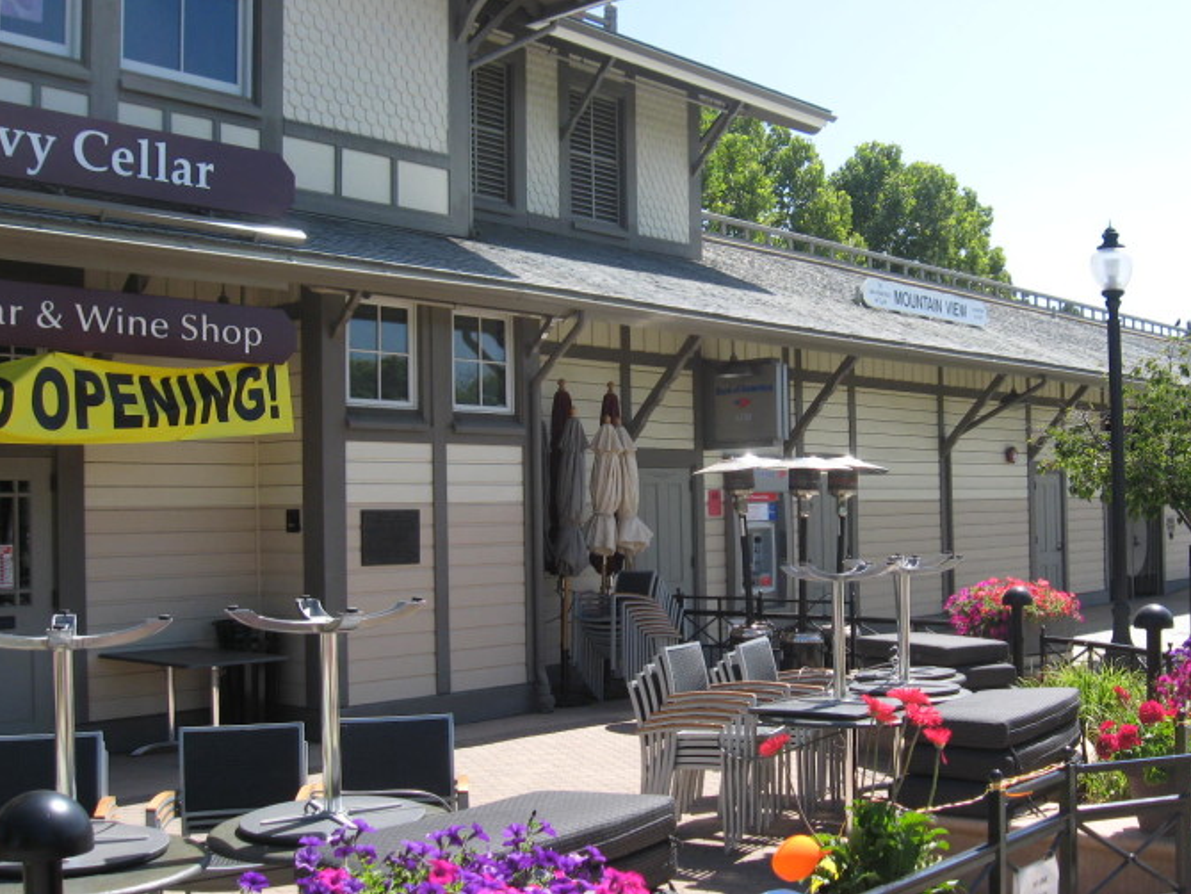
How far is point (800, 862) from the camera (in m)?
4.39
